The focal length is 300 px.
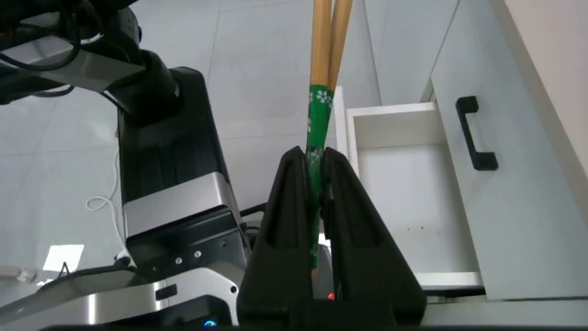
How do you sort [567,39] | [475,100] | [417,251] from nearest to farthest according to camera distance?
[567,39], [475,100], [417,251]

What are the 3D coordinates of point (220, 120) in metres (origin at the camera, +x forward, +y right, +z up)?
(1.297, -0.304, 0.193)

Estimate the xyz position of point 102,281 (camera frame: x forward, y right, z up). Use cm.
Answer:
(33.2, -21.0, -13.0)

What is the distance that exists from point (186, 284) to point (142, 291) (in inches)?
1.94

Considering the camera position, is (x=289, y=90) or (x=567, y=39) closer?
(x=567, y=39)

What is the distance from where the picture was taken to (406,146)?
0.674 m

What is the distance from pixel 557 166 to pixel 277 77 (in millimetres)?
1179

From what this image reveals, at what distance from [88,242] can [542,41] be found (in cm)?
138.4

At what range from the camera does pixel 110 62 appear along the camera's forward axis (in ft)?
1.086

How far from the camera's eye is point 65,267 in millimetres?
1107

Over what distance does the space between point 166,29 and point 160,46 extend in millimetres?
117

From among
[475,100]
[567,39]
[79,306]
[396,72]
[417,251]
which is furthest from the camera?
[396,72]

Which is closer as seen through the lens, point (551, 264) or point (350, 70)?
point (551, 264)

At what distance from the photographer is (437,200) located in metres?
0.613

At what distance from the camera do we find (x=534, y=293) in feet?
0.943

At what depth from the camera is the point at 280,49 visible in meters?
1.382

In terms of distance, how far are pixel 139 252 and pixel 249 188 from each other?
755mm

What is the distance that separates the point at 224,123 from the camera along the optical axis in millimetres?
1284

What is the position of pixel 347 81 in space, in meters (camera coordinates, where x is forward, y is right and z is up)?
(1.201, 0.227, 0.338)

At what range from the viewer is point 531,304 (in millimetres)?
291

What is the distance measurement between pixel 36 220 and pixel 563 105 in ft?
5.420

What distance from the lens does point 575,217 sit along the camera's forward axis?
0.760 feet
